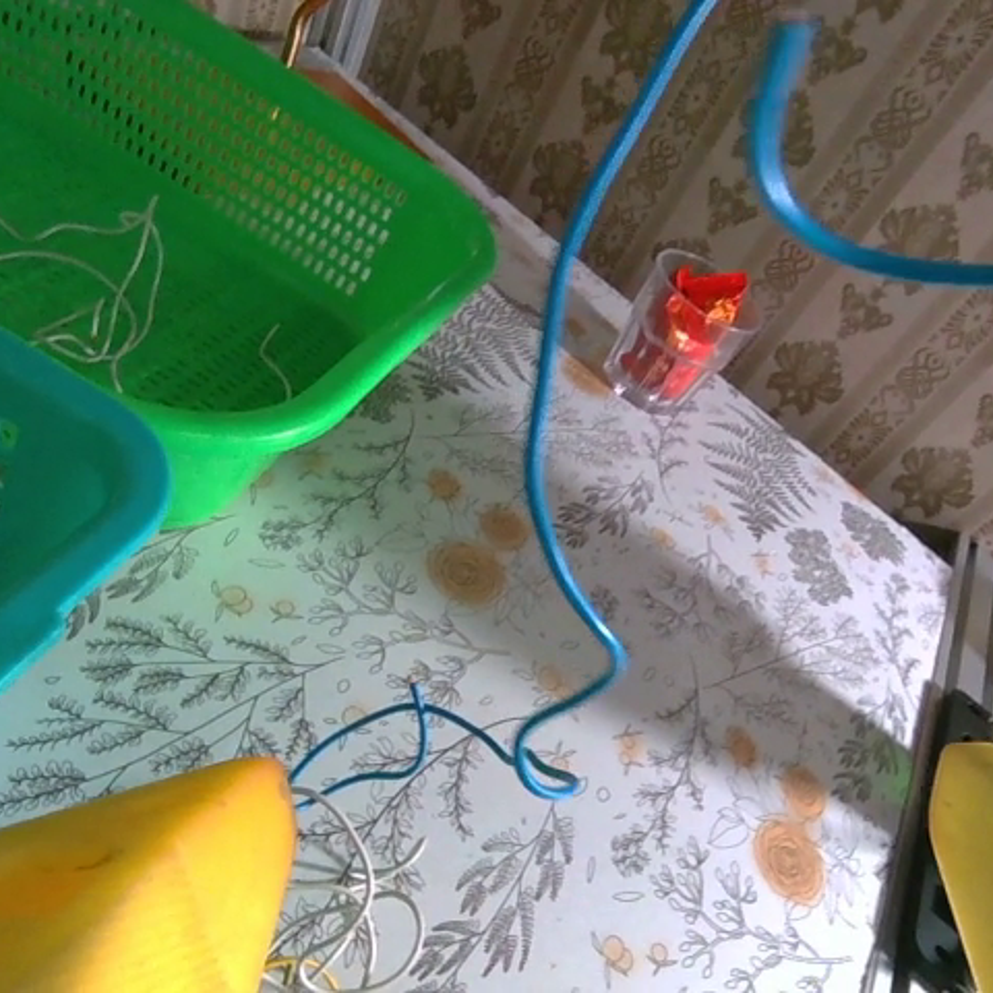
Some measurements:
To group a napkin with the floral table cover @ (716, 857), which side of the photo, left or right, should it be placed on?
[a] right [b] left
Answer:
[a]
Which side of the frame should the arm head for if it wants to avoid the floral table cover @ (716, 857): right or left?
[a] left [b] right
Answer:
[a]
